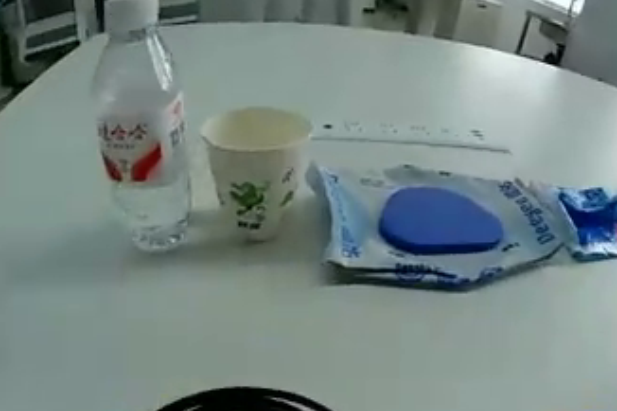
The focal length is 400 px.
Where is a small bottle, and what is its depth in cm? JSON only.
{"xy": [135, 88], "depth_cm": 18.6}
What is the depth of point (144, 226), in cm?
24.9
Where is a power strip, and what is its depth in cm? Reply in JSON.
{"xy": [383, 133], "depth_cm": 44.5}
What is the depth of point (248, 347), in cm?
22.6
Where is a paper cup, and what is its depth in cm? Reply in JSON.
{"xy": [273, 158], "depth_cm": 23.8}
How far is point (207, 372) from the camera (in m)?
0.210
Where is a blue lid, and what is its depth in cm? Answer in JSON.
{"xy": [424, 220], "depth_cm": 31.7}
